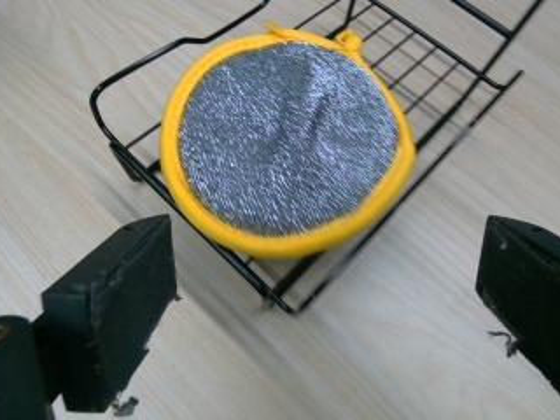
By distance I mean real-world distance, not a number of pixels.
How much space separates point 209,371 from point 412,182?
162 millimetres

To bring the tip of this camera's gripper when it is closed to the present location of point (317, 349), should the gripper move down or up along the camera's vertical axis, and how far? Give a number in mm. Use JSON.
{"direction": "down", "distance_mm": 63}

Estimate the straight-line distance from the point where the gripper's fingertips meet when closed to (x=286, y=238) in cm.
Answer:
4.8

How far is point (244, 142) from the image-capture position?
6.81 inches

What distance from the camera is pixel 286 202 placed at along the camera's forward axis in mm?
164

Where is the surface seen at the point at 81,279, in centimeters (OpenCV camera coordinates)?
(-3.4, 1.2, 6.5)

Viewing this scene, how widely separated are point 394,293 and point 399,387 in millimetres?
48

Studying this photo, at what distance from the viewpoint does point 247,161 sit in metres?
0.170

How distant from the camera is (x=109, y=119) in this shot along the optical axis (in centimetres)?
24.4

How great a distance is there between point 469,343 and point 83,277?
200 mm

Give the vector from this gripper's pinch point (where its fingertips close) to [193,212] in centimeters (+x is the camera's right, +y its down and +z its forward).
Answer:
(-5.0, -0.7, 5.1)

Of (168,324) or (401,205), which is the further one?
(401,205)

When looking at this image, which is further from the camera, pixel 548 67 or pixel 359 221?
pixel 548 67

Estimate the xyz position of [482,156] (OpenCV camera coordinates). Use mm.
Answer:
(136, -36, 250)

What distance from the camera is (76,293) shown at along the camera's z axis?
0.062m

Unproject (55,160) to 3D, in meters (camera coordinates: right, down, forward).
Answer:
(-0.135, -0.030, 0.231)

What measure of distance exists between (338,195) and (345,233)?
0.017 m

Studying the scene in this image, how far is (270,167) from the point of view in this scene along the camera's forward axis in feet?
0.555

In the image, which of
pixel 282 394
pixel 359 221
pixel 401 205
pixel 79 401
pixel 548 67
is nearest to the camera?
pixel 79 401

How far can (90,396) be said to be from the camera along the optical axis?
6.6cm

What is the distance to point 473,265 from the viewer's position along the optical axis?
0.718ft

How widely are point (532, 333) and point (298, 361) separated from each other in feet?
0.442

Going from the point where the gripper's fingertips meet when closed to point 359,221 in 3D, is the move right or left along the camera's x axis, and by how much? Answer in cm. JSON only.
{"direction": "right", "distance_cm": 2.1}

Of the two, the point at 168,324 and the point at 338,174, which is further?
the point at 168,324

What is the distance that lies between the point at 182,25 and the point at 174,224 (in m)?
0.158

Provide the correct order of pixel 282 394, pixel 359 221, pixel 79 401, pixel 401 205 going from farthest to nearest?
1. pixel 401 205
2. pixel 282 394
3. pixel 359 221
4. pixel 79 401

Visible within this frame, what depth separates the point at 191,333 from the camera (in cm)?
19.6
